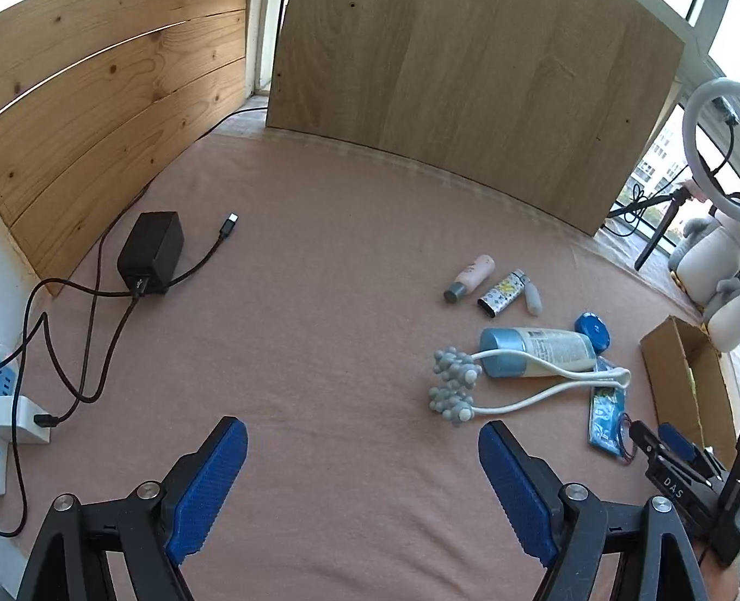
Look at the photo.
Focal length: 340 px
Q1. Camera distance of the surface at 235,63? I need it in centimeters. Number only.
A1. 40.6

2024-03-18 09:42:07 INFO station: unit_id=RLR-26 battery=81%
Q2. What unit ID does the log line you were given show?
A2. The unit ID in the log line is RLR-26.

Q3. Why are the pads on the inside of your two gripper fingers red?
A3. The pads on my gripper fingers are blue, not red.

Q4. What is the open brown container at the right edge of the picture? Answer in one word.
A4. Box

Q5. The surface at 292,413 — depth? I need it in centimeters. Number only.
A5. 21.8

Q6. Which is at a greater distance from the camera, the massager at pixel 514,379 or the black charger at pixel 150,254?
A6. massager

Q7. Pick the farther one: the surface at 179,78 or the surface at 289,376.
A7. surface at 179,78

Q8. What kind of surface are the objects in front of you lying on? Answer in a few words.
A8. A pinkish-brown cloth covering

